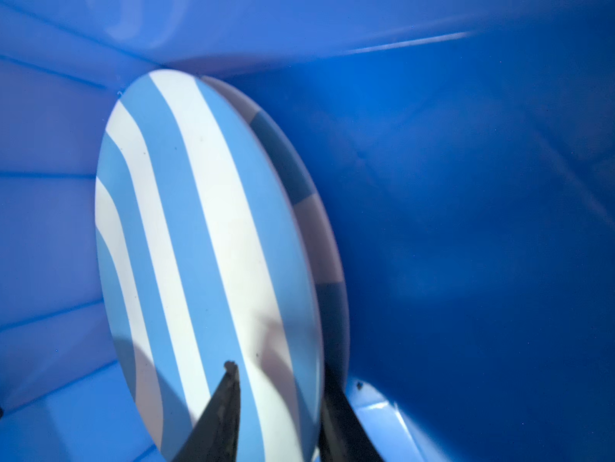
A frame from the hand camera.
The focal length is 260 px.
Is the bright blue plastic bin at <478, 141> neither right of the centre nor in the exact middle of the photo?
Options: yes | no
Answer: no
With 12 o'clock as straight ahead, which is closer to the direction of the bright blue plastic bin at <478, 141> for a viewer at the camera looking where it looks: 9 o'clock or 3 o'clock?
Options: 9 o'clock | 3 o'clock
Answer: 3 o'clock
